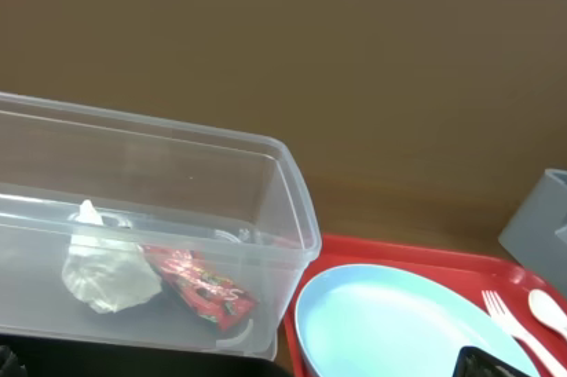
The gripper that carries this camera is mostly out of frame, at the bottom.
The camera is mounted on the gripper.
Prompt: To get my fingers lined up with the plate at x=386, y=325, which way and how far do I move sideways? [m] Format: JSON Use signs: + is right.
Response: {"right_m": 0.123}

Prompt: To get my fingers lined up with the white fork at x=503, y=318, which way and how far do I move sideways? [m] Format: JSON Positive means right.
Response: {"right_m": 0.241}

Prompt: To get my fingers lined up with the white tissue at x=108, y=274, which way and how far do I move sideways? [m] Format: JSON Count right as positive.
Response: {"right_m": -0.078}

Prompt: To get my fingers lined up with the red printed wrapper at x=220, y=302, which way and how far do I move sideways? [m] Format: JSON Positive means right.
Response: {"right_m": -0.011}

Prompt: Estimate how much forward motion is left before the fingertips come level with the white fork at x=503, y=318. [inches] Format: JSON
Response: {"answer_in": 9.9}

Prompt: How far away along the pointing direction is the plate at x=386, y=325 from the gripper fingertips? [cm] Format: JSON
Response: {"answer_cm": 22.3}

